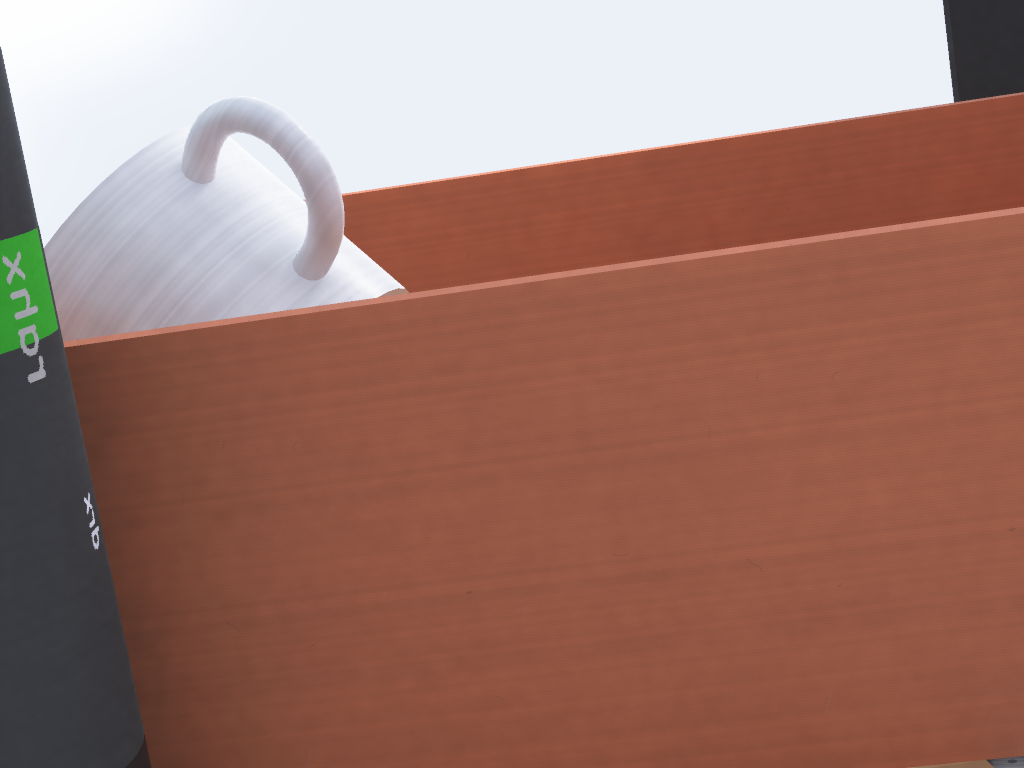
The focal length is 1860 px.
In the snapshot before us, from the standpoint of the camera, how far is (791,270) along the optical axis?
15.52 inches

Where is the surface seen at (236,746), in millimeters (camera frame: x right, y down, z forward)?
(-64, 84, 432)

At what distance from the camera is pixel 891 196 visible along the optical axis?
67.5 cm

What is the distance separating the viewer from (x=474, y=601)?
418 mm

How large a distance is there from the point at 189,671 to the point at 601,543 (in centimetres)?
10.1

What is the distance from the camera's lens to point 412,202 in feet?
2.280

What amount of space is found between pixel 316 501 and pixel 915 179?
1.096 feet

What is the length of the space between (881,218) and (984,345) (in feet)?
0.955

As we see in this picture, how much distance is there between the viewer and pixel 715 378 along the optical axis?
0.401 metres

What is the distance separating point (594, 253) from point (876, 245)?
0.305m

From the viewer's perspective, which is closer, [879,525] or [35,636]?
[35,636]

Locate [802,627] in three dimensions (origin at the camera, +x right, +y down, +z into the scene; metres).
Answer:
(0.064, 0.054, 0.411)

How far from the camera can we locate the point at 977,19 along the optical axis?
753 mm

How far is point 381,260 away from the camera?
0.701 metres

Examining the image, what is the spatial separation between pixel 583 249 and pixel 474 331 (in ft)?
0.957

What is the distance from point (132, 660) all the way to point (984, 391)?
0.201 meters

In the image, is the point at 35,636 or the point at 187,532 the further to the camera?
the point at 187,532

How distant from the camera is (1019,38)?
756mm

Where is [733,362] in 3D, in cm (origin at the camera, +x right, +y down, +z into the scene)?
(4.8, -0.5, 40.0)

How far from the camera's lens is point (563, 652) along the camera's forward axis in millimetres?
418
